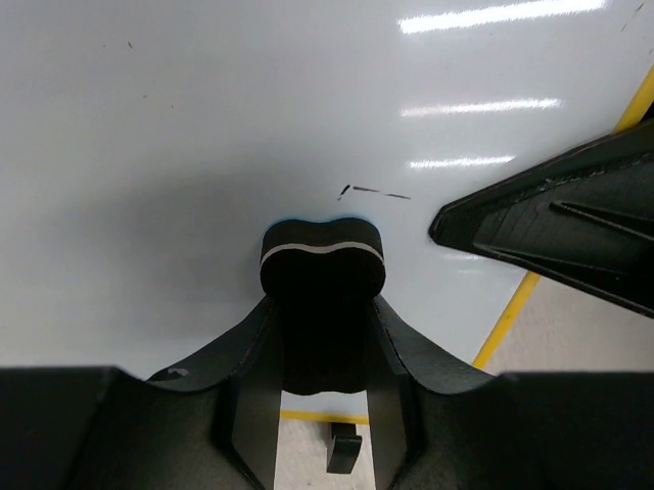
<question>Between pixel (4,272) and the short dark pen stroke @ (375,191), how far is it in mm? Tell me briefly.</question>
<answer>Close to 136 millimetres.</answer>
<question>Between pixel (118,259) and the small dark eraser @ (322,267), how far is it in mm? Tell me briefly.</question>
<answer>Close to 75 millimetres.</answer>
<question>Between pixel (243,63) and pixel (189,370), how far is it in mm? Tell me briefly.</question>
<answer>Close to 77 millimetres.</answer>
